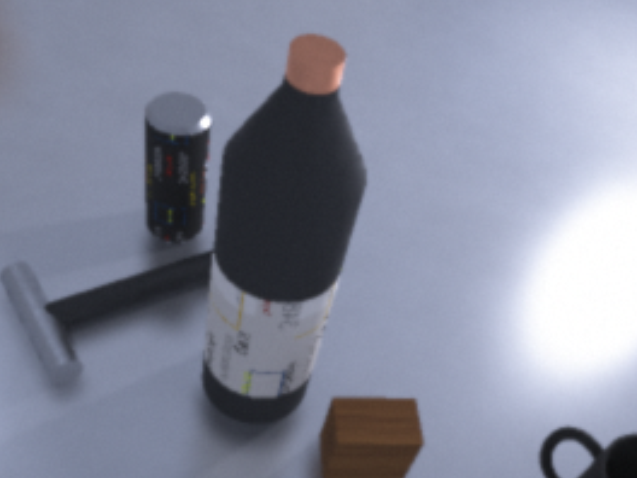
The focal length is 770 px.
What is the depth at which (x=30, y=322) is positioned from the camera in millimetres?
609

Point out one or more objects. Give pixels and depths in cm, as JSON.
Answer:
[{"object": "bottle", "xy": [281, 237], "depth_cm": 45.2}, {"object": "block", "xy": [370, 438], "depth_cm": 54.4}, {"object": "can", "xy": [174, 165], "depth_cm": 65.1}]

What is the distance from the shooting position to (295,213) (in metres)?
0.439

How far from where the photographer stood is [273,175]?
434 millimetres

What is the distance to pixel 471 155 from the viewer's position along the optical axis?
89.3cm

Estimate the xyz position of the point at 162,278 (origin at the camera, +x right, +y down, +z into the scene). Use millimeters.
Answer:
(-133, 35, 661)

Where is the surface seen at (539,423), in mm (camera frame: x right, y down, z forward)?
(192, 160, 650)

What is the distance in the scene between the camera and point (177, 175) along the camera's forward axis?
659 mm

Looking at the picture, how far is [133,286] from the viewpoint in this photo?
2.129ft

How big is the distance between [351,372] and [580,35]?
0.716m

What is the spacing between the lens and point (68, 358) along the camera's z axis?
1.930 ft

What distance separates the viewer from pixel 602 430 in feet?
2.153

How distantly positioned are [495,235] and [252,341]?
37.1cm
